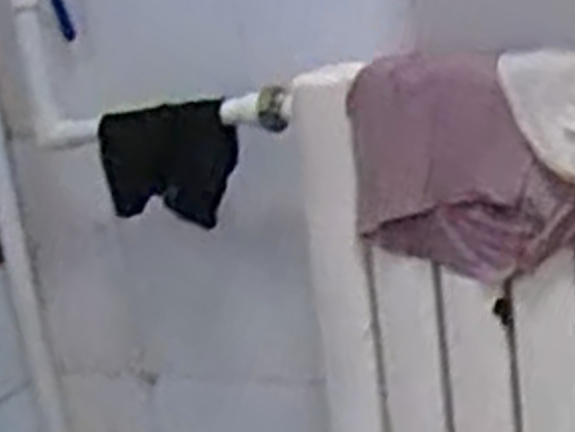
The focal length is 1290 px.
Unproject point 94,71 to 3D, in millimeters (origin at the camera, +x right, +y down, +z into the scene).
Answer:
(-213, -159, 1437)

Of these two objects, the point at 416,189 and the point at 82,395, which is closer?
the point at 416,189

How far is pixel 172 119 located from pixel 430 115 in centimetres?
29.0

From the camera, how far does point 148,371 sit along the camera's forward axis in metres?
1.520

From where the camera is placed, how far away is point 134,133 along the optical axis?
131.6cm

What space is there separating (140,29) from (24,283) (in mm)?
320

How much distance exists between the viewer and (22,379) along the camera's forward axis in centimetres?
150.2

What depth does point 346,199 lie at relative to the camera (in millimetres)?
1261

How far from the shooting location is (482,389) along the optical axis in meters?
1.246

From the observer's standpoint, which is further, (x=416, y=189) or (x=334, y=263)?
(x=334, y=263)

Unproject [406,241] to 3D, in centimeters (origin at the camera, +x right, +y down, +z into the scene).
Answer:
(10.7, 2.3, 116.0)

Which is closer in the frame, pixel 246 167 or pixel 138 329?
pixel 246 167

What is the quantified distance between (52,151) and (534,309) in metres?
0.592

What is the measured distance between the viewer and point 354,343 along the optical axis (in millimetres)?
1282

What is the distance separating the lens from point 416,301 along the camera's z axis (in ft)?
3.981

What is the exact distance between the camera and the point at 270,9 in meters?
1.454

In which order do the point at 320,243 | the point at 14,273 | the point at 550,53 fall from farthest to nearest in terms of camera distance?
1. the point at 14,273
2. the point at 320,243
3. the point at 550,53

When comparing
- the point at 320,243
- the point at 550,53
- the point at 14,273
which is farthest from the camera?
the point at 14,273

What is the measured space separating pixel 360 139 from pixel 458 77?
0.102 m

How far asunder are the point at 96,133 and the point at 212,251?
231 millimetres

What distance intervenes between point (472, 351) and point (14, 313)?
55.6 cm

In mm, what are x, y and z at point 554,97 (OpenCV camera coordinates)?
(224, -99, 1091)

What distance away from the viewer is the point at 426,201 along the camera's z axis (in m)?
1.151
